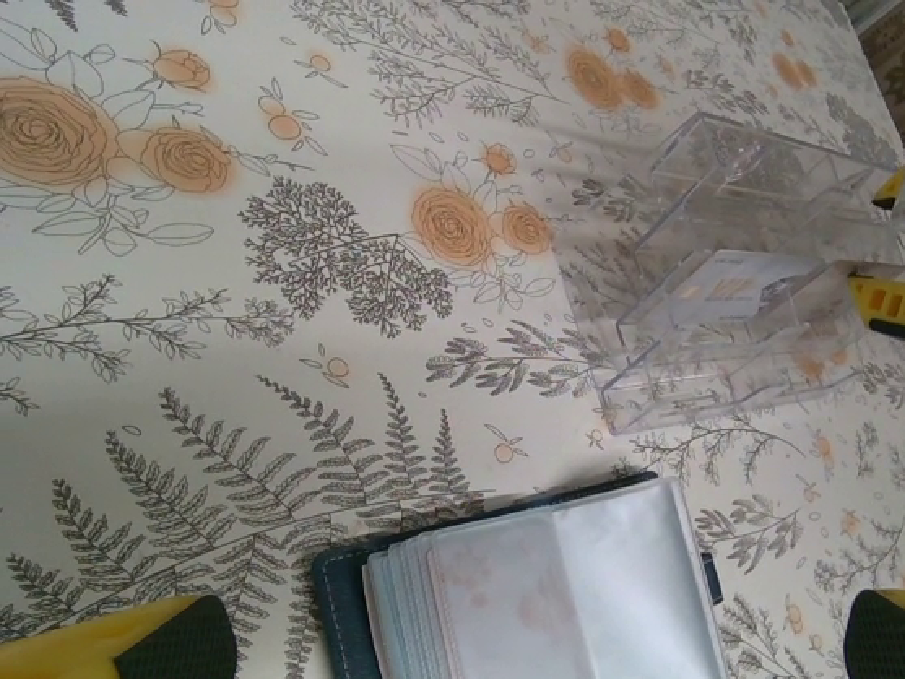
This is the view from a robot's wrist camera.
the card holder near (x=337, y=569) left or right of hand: left
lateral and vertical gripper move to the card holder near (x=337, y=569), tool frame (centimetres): left 6.2 / down 6.6
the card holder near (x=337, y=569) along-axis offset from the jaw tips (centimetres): 8.5
